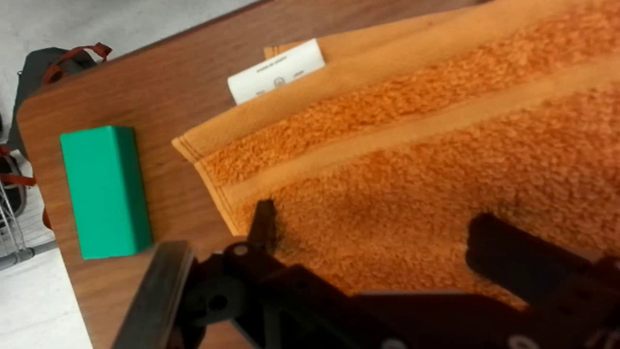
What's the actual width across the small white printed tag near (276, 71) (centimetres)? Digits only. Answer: 1.3
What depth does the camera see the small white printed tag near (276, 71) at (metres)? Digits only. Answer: 0.155
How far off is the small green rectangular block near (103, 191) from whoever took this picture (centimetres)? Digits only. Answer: 16.8
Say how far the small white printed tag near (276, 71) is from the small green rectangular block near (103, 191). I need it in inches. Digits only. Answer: 3.9
